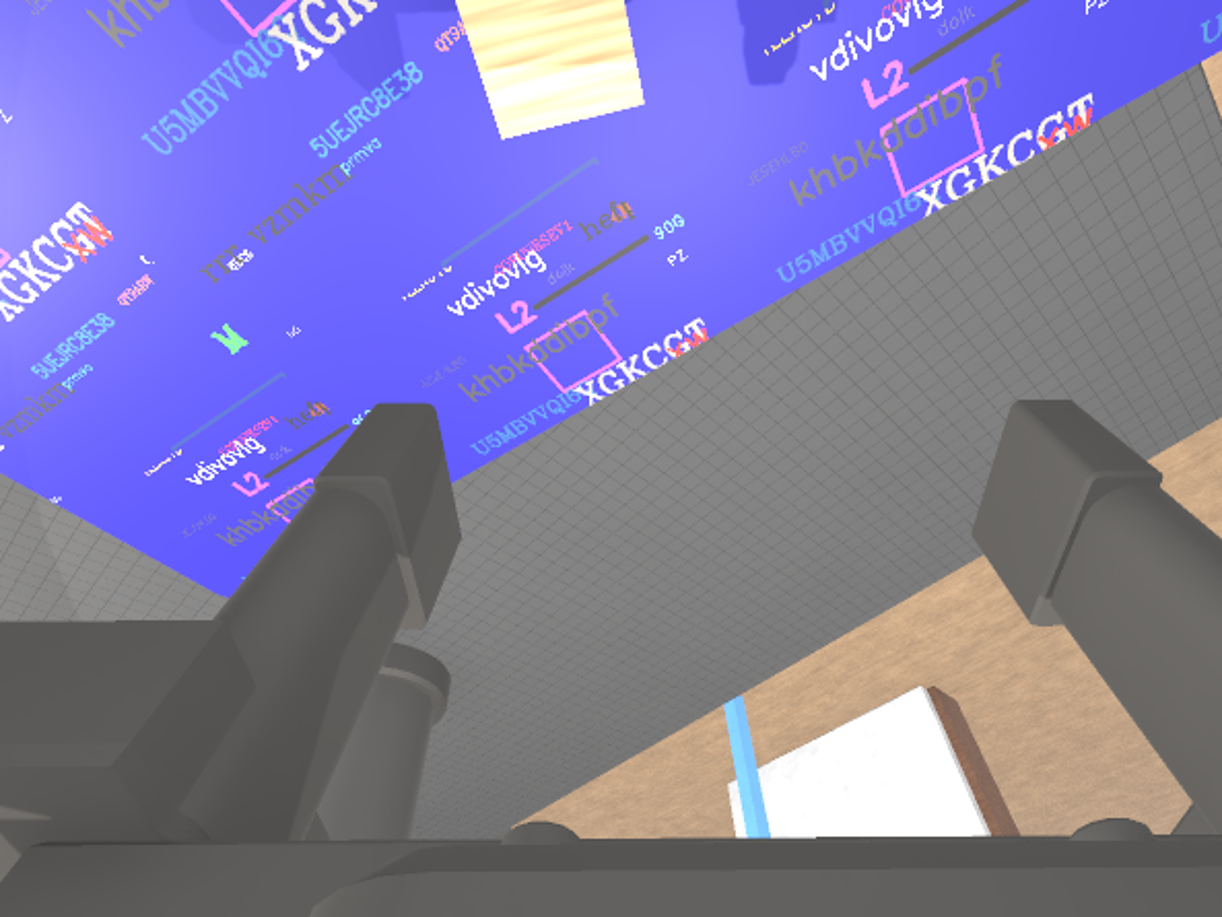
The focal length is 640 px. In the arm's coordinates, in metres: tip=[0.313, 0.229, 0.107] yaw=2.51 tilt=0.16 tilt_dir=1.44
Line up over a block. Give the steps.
Block: at (547, 36)
Spot straight below the gripper: (642, 154)
Gap right in the image ≈ -0.029 m
Gap up in the image ≈ 0.045 m
Image right, in the arm's axes = (cos(yaw), sin(yaw)) = (cos(2.51), sin(2.51)) = (-0.807, 0.590)
Image up, in the arm's axes = (-sin(yaw), cos(yaw)) = (-0.590, -0.807)
Move = gap right * image right + gap up * image up = -0.029 * (-0.807, 0.590) + 0.045 * (-0.590, -0.807) = (-0.003, -0.053) m
New position = tip + move = (0.313, 0.229) + (-0.003, -0.053) = (0.310, 0.176) m
Length of the move = sqrt((-0.003)^2 + (-0.053)^2) = 0.053 m
Lined up already (within 0.02 m)? 0.053 >= 0.02, so no
